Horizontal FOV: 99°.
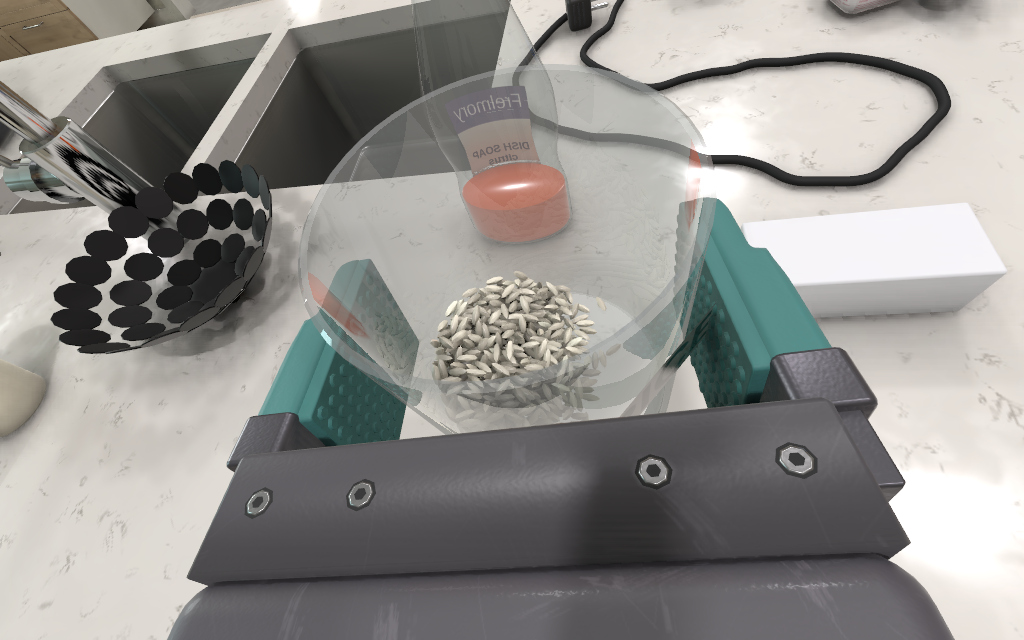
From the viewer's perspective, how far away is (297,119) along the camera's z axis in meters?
0.698

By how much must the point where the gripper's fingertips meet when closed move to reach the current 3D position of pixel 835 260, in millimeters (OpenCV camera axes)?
(181, -23, 123)

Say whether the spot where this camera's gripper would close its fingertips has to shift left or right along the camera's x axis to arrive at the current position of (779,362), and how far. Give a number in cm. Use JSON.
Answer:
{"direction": "right", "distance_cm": 3.9}

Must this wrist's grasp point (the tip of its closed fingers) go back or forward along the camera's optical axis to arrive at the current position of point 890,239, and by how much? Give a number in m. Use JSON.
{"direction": "forward", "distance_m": 0.122}

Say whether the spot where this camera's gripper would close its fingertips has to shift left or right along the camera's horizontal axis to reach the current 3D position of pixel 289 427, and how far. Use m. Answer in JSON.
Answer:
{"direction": "left", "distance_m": 0.049}

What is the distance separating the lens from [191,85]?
791mm

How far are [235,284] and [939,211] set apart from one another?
46.3cm

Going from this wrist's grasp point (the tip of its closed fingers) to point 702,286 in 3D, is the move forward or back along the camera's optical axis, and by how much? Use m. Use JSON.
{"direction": "back", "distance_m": 0.033}

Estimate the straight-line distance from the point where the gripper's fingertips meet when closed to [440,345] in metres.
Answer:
0.046

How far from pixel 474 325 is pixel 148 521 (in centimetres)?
32.3

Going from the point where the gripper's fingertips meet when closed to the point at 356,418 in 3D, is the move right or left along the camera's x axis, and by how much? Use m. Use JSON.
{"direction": "left", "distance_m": 0.042}

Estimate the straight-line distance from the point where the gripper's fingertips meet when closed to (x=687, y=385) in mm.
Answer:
190

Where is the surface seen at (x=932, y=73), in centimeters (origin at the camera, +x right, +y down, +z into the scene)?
(34.1, -20.0, 35.8)

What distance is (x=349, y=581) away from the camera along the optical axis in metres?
0.060

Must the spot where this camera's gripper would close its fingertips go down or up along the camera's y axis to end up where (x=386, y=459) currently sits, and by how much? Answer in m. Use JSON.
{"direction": "down", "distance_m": 0.033}

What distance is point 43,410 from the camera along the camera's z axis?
0.397 meters

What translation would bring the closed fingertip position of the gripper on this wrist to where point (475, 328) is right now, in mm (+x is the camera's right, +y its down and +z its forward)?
(-18, 14, 29)

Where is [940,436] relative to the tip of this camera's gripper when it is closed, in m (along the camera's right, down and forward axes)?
(0.225, 0.074, 0.106)

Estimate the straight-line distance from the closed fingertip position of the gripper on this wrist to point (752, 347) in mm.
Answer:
67

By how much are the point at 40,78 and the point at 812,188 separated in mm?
1257
